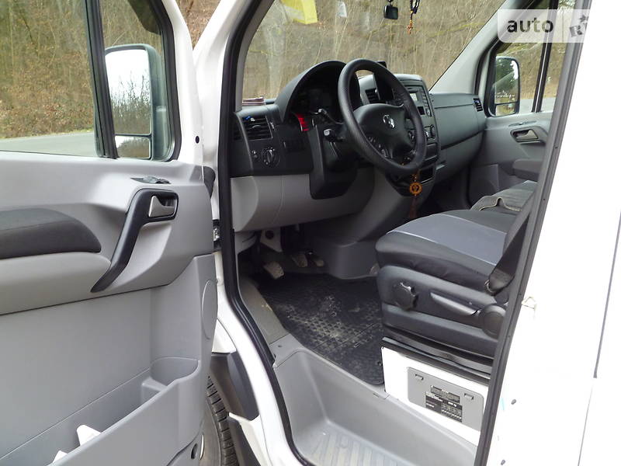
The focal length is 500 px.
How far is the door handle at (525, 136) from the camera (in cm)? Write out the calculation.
Edge pixels: (512, 136), (537, 135)
Actual span ≈ 12.3 cm
Apparent span = sqrt((537 - 512)^2 + (136 - 135)^2) = 25 px
Depth = focal length * actual span / apparent span = 500 * 12.3 / 25 = 246.0 cm
